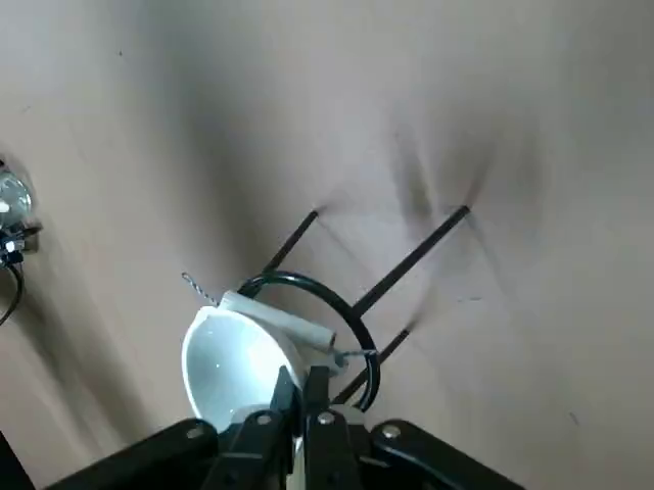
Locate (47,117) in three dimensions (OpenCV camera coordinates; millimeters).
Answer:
(-295, -136, 413)

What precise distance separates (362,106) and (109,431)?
2.184ft

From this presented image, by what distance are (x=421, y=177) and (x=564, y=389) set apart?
0.557 ft

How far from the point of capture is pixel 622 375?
9.43 inches

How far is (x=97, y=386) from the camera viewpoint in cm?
59.9

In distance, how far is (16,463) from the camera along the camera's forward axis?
1029mm

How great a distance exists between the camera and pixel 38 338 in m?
0.64

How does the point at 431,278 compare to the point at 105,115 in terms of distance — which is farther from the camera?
the point at 105,115

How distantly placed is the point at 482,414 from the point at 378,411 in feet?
0.29

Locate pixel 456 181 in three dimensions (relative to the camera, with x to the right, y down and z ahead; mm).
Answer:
(79, -41, 244)

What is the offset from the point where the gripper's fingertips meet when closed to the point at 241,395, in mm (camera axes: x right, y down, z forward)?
(-31, 13, 25)

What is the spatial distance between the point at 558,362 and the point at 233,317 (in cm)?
21.4

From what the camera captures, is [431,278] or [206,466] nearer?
[206,466]

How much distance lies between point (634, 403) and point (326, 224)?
22.9cm

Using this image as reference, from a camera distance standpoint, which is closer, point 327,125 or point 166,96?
point 327,125

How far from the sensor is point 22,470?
1.02m

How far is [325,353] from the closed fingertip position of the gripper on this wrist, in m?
0.02

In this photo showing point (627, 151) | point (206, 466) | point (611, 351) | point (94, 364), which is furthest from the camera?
point (94, 364)

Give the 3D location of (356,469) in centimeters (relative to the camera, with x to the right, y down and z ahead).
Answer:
(0.6, 4.6, 8.2)

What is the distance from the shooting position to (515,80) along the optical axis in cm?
21.1

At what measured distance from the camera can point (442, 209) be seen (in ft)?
0.83

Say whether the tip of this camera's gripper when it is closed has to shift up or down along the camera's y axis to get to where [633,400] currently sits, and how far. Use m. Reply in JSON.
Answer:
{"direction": "down", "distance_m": 0.040}

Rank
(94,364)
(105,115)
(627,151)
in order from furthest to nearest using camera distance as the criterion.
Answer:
(94,364), (105,115), (627,151)

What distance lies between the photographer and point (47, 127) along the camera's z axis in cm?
41.9

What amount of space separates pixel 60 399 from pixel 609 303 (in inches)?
32.11

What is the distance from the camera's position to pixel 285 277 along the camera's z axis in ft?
0.57

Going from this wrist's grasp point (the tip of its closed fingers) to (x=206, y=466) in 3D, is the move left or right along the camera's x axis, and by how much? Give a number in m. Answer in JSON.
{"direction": "left", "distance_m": 0.021}
